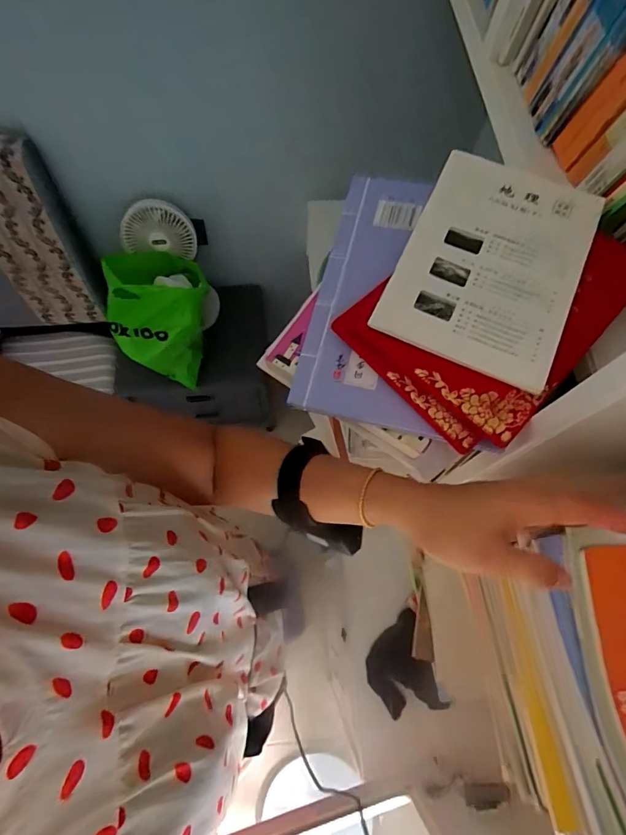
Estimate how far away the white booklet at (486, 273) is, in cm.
36.6
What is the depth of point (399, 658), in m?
0.691
